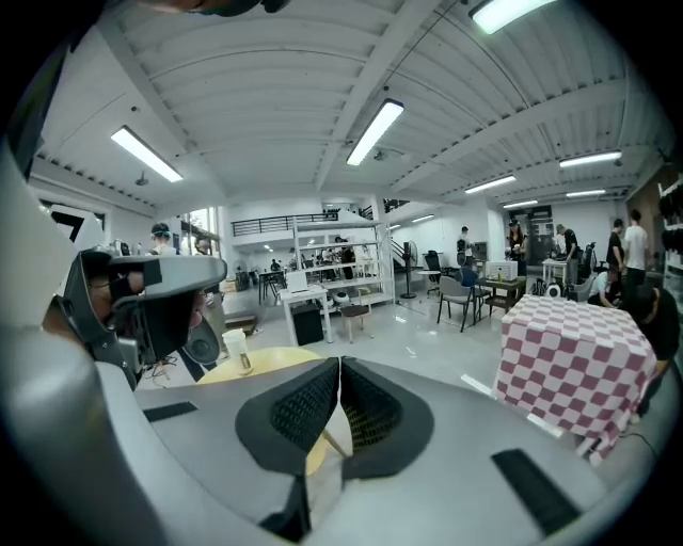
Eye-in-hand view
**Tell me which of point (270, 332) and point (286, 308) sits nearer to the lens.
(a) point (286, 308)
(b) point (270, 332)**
(a)

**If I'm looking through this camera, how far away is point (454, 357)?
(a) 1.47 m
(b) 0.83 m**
(a)

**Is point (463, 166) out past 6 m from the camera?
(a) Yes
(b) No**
(b)

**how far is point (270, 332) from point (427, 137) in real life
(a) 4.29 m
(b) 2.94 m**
(a)

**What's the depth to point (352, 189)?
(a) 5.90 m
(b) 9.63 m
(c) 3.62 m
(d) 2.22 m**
(c)

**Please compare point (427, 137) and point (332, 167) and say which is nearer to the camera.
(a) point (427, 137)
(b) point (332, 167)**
(a)

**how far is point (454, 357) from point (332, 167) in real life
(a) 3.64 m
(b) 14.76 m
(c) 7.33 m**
(a)

